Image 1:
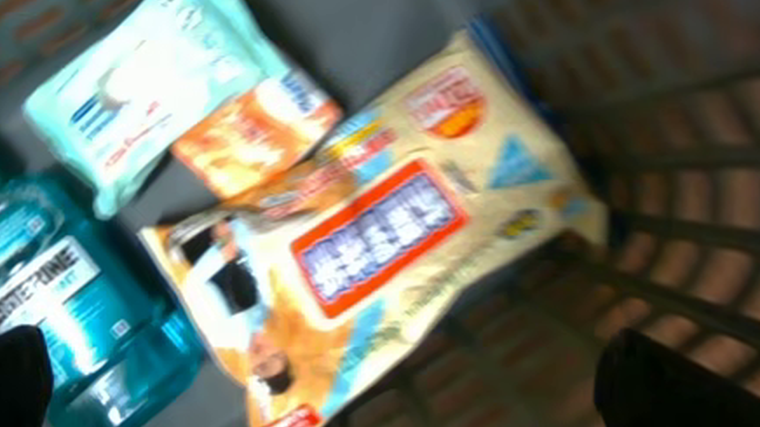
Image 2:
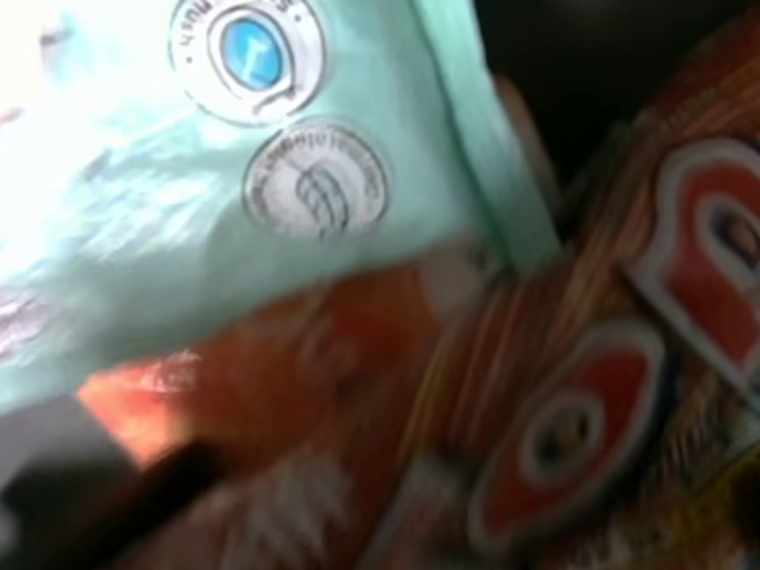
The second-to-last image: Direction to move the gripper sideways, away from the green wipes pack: right.
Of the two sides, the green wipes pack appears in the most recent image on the left.
